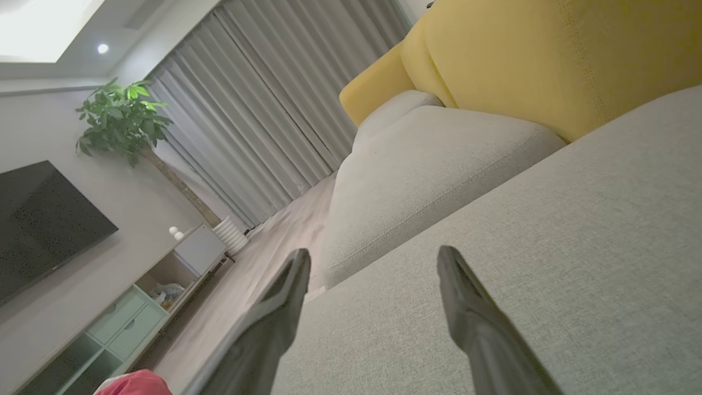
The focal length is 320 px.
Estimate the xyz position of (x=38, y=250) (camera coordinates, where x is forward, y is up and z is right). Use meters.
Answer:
(2.038, -0.340, -2.016)

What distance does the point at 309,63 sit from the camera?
353.4 centimetres

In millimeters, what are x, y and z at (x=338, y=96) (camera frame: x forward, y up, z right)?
(3618, 1096, -131)

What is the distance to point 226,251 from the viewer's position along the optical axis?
123.56 inches

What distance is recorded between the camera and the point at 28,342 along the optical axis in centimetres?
176.6

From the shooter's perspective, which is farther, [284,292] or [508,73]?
[508,73]

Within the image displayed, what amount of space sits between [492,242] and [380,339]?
0.484ft

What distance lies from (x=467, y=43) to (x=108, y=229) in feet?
9.368

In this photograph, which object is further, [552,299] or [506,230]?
[506,230]

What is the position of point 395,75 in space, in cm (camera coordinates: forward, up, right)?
(265.9, 98.2, 36.5)

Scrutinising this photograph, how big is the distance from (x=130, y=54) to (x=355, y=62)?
94.88 inches

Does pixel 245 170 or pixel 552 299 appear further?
pixel 245 170

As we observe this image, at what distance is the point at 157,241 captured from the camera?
294.3cm

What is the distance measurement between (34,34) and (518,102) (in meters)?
3.449

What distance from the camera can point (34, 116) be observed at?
2.701 m

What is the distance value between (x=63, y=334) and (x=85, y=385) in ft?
1.276

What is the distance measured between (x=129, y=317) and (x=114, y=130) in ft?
5.929

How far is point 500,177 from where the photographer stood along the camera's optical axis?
56.4 centimetres

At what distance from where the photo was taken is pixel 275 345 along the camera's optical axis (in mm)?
76

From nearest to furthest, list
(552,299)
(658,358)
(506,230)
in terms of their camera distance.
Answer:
(658,358) → (552,299) → (506,230)

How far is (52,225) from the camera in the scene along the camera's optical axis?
2.211 m

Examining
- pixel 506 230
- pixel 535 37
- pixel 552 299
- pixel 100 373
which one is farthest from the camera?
pixel 100 373

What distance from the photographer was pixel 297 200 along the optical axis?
3.782m
